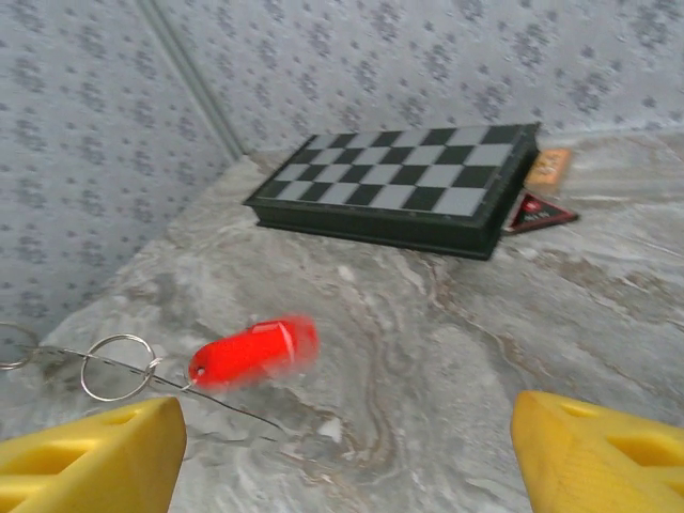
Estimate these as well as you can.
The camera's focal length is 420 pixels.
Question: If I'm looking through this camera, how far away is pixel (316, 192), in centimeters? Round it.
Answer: 54 cm

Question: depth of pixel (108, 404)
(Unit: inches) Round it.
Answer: 18 in

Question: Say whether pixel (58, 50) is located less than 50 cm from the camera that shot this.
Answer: No

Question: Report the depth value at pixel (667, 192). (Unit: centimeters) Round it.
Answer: 37 cm

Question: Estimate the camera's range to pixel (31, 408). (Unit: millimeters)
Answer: 505 mm

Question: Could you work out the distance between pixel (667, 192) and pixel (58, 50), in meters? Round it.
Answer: 0.83 m

